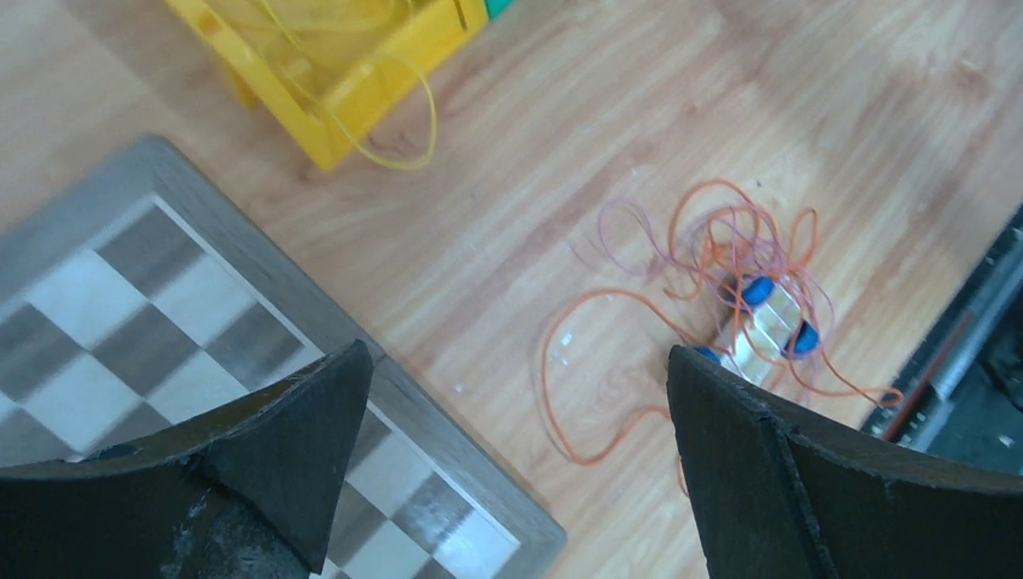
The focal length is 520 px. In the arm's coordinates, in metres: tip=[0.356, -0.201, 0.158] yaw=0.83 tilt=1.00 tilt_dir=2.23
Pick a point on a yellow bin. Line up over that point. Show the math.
Yellow bin: at (328, 59)
Going straight down, the gripper lands at: (445, 347)
Offset right in the picture ≈ -0.067 m
Offset up in the picture ≈ 0.149 m
Picture right, in the arm's axes = (cos(yaw), sin(yaw)) = (cos(0.83), sin(0.83)) = (0.675, 0.738)
Picture up, in the arm's axes = (-sin(yaw), cos(yaw)) = (-0.738, 0.675)
Move = offset right · picture right + offset up · picture up = -0.067 · (0.675, 0.738) + 0.149 · (-0.738, 0.675) = (-0.155, 0.051) m
New position = tip + move = (0.356, -0.201) + (-0.155, 0.051) = (0.201, -0.150) m
Length of the move = √((-0.155)² + 0.051²) = 0.163 m
Lined up already (within 0.02 m)? 0.163 ≥ 0.02, so no
